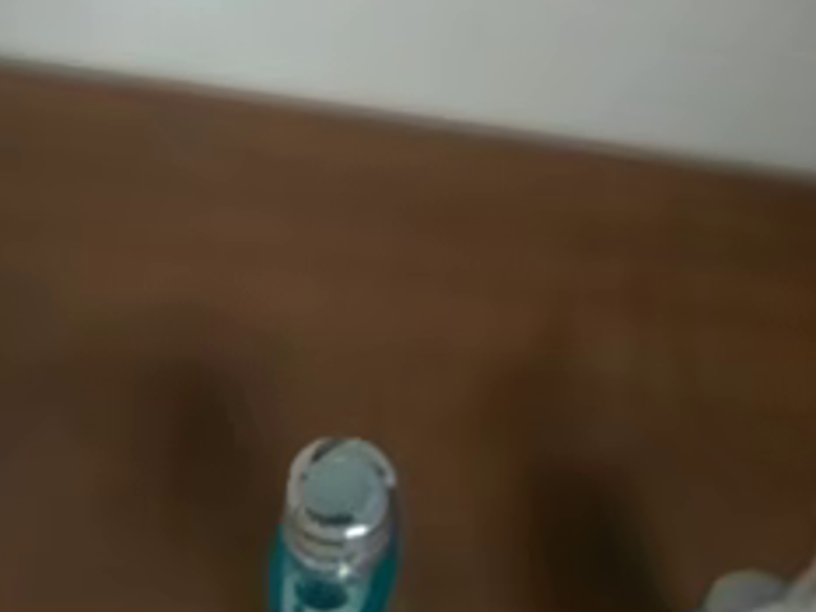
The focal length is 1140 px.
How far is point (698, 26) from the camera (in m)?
0.57
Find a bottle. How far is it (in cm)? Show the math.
Pixel: (330, 578)
Edge pixels: (271, 583), (384, 606)
Apparent size = sqrt((384 - 271)^2 + (606 - 583)^2) = 115 px
Real size: about 3.6 cm
Depth = focal length * real size / apparent size = 1140 * 3.6 / 115 = 35.7 cm
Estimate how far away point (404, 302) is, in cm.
56.8
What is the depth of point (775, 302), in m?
0.58
